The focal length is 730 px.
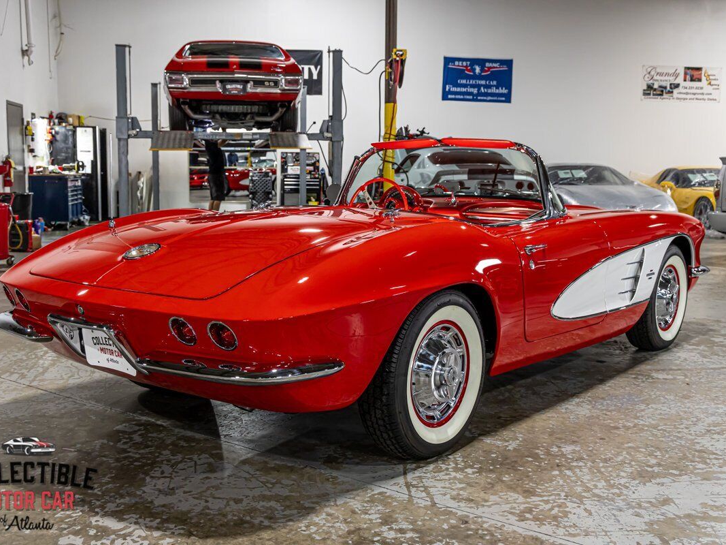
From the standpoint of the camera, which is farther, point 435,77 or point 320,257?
point 435,77

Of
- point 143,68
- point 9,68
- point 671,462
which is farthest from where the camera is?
point 143,68

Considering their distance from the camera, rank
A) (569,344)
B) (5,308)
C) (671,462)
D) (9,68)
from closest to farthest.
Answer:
(671,462) → (569,344) → (5,308) → (9,68)

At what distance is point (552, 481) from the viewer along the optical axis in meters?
2.35

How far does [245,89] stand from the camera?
7132 mm

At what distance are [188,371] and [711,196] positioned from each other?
488 inches

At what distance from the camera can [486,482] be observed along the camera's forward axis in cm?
233

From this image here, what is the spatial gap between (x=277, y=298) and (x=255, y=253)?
32cm

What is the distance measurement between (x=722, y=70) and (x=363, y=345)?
16.3 m

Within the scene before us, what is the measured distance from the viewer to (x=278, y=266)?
218cm

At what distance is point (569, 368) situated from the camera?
12.6 ft

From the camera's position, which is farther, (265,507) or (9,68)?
(9,68)

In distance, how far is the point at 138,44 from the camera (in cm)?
1413

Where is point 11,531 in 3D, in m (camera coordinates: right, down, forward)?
(-0.94, 0.69, 1.93)

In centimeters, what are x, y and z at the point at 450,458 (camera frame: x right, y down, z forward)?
(30, 65, 254)

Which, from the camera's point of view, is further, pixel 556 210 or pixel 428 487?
pixel 556 210

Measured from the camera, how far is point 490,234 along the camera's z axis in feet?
8.93

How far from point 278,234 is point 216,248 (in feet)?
0.71

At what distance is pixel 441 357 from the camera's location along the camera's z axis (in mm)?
2493

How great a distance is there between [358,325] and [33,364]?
7.51 ft

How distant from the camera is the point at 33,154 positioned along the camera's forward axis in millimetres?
12234

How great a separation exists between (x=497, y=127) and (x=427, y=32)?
94.4 inches

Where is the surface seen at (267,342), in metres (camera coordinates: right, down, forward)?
(-0.26, 0.19, 1.99)
